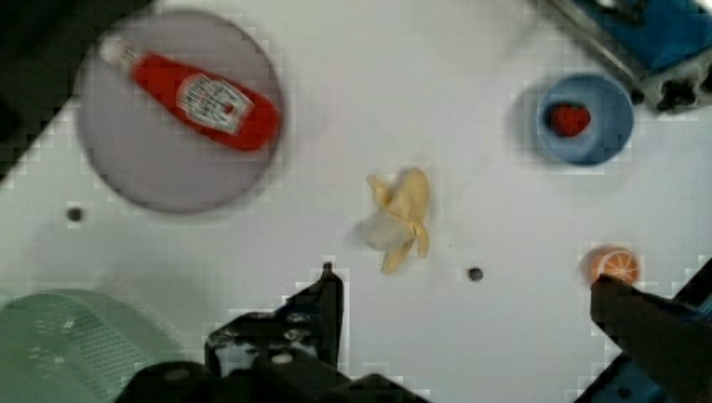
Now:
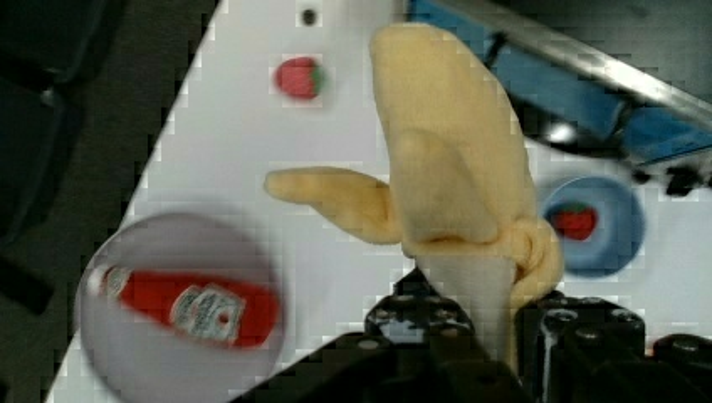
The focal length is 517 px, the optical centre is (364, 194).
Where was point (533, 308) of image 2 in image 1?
on the gripper
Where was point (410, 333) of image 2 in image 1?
on the gripper
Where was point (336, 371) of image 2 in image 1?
on the gripper
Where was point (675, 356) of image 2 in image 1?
on the gripper
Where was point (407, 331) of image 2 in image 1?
on the gripper
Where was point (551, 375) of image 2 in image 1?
on the gripper
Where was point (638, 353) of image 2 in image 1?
on the gripper
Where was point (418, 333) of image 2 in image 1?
on the gripper
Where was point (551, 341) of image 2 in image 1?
on the gripper
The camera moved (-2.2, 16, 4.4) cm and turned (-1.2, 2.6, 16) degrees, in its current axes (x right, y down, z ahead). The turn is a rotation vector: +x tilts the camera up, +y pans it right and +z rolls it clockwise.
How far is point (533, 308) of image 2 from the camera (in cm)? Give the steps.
Match in image 1: it moves with the camera, so can't triangulate
Estimated depth ≈ 14.4 cm
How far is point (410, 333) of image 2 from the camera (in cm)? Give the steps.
Match in image 1: it moves with the camera, so can't triangulate
Estimated depth ≈ 11.4 cm
